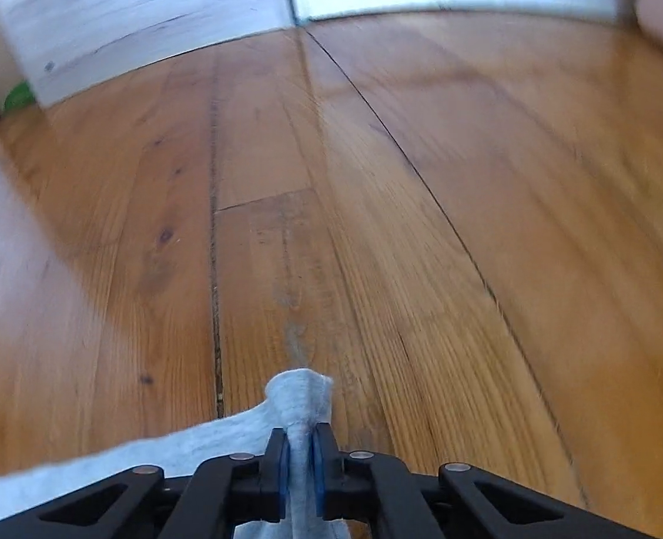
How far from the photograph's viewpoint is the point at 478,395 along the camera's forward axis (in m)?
0.163

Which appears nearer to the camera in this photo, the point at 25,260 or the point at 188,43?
the point at 25,260

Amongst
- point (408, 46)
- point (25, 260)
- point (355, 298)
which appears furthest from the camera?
point (408, 46)

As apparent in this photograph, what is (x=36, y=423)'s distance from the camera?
177 mm

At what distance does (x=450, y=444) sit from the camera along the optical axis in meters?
0.150

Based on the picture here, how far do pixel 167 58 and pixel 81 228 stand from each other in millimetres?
440

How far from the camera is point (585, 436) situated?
0.466 ft

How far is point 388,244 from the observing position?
0.230 meters

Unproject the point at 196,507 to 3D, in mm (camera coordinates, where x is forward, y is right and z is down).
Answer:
(65, -23, 41)

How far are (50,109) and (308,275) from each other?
0.644m

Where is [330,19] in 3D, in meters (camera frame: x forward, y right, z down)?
(0.613, 0.005, -0.401)

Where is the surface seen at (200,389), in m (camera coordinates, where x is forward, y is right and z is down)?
(0.182, -0.058, 0.052)

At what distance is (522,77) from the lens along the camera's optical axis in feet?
1.261

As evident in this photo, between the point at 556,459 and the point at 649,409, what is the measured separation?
0.177 ft

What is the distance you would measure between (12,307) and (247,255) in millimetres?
179

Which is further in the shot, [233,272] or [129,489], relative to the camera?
[233,272]

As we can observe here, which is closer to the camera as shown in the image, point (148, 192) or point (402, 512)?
point (402, 512)

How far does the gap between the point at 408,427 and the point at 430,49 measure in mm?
449

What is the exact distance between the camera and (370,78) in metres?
0.402

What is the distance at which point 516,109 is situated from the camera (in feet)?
1.085

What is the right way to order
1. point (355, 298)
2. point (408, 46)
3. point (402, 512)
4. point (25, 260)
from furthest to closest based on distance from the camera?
1. point (408, 46)
2. point (25, 260)
3. point (355, 298)
4. point (402, 512)

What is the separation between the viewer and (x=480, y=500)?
6.9 centimetres

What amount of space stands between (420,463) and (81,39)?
2.335 feet
